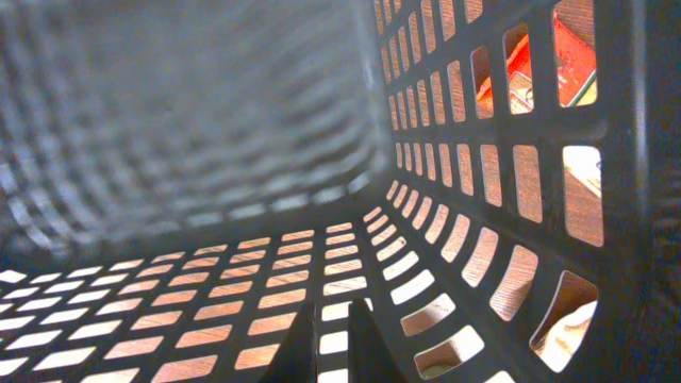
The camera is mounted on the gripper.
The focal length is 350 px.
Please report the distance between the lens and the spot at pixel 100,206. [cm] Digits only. 29.8
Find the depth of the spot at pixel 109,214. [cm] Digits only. 29.9
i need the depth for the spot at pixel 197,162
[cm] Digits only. 29.2
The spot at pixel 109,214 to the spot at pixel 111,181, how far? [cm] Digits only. 2.9
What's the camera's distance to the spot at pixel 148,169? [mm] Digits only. 293
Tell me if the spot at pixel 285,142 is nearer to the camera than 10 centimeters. no
